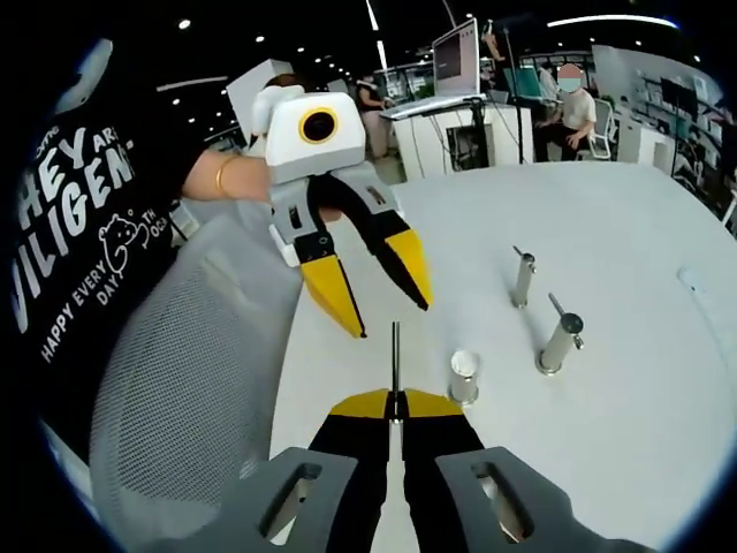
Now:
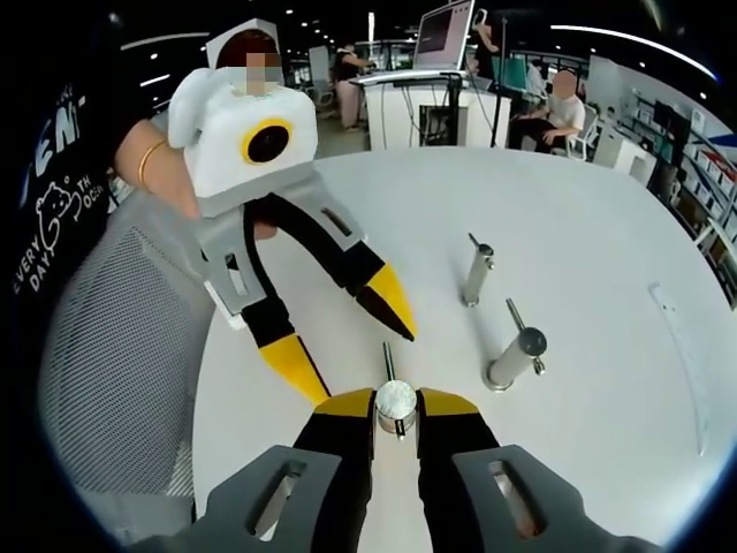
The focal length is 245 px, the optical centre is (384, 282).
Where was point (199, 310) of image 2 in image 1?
[272, 331]
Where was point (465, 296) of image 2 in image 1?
[515, 300]
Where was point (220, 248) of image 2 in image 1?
moved
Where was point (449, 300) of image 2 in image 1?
[502, 304]
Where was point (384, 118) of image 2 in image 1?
[417, 149]
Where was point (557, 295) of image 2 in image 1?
[593, 290]
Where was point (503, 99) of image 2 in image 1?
[523, 110]
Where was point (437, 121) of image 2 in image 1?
[464, 141]
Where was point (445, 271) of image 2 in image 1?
[495, 280]
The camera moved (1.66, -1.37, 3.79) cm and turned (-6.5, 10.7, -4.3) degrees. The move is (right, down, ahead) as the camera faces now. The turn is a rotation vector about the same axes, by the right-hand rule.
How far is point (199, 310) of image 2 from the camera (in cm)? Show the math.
In image 1: (272, 331)
Lens distortion: too large to triangulate
Depth ≈ 23.2 cm
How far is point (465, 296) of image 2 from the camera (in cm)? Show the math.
In image 1: (515, 300)
Lens distortion: too large to triangulate
Depth ≈ 20.7 cm
